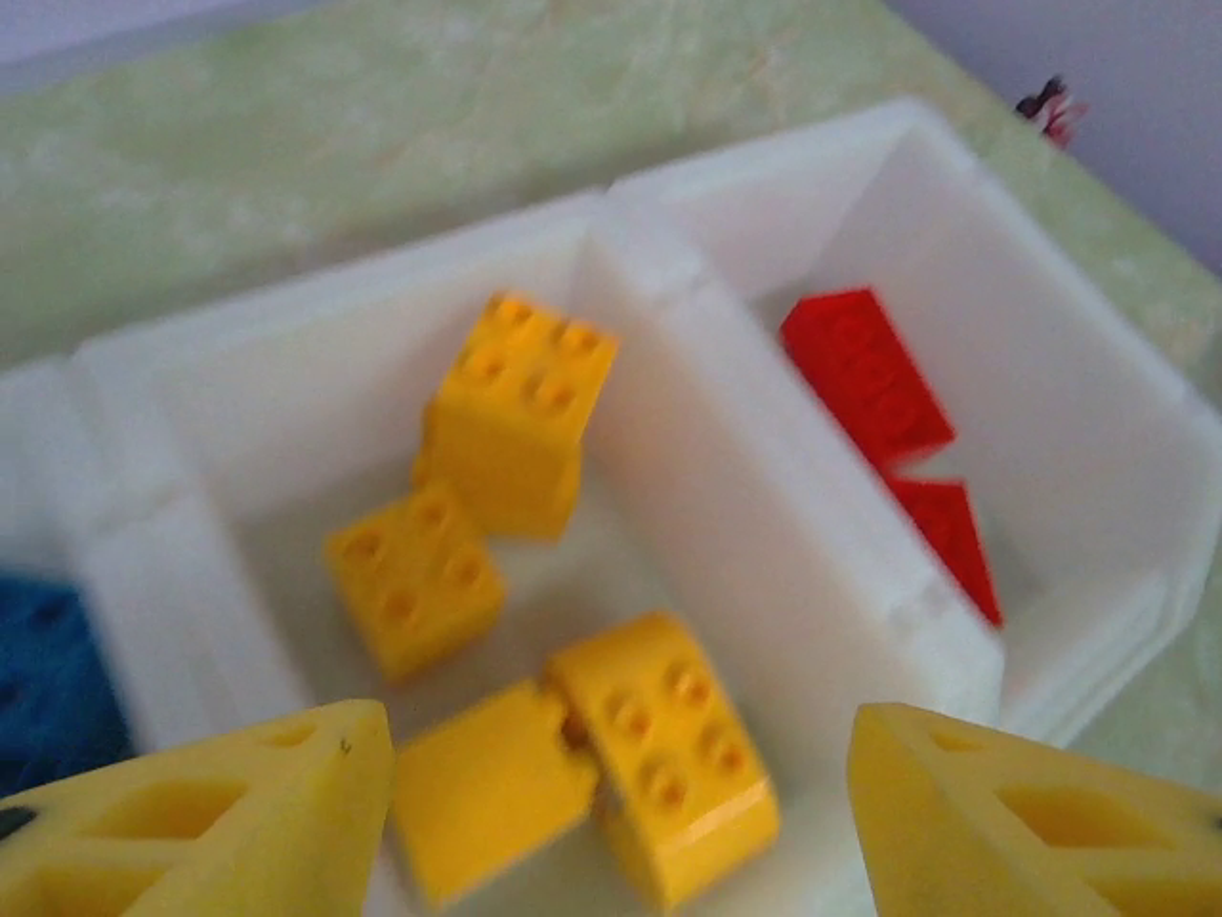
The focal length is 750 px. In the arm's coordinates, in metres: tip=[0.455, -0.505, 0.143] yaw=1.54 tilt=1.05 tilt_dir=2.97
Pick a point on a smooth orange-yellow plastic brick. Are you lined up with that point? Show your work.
Smooth orange-yellow plastic brick: at (694, 812)
Spot straight below the gripper: (534, 775)
Gap right in the picture ~ 0.034 m
Gap up in the picture ~ -0.007 m
Picture right, in the arm's axes = (cos(yaw), sin(yaw)) = (cos(1.54), sin(1.54)) = (0.031, 1.000)
Picture up, in the arm's axes = (-sin(yaw), cos(yaw)) = (-1.000, 0.031)
Move = gap right * picture right + gap up * picture up = 0.034 * (0.031, 1.000) + (-0.007) * (-1.000, 0.031) = (0.008, 0.034) m
Goal = tip + move = (0.455, -0.505) + (0.008, 0.034) = (0.463, -0.471) m
Distance to move = sqrt(0.008**2 + 0.034**2) = 0.035 m
Lined up (within 0.02 m)? 0.035 >= 0.02, so no
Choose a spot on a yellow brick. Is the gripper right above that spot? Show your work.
Yellow brick: at (422, 587)
Spot straight below the gripper: (534, 775)
Gap right in the picture ~ -0.029 m
Gap up in the picture ~ 0.037 m
Picture right, in the arm's axes = (cos(yaw), sin(yaw)) = (cos(1.54), sin(1.54)) = (0.031, 1.000)
Picture up, in the arm's axes = (-sin(yaw), cos(yaw)) = (-1.000, 0.031)
Move = gap right * picture right + gap up * picture up = -0.029 * (0.031, 1.000) + 0.037 * (-1.000, 0.031) = (-0.038, -0.028) m
Goal = tip + move = (0.455, -0.505) + (-0.038, -0.028) = (0.417, -0.533) m
Distance to move = sqrt((-0.038)**2 + (-0.028)**2) = 0.047 m
Lined up (within 0.02 m)? 0.047 >= 0.02, so no
